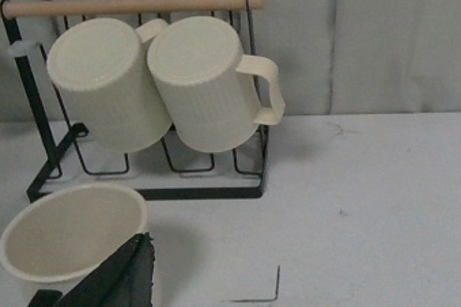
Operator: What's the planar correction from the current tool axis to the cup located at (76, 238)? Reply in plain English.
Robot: The gripper should go 0.188m left and 0.223m down.
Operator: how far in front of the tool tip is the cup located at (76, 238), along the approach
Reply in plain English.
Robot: Roughly 0.238m ahead of the tips.
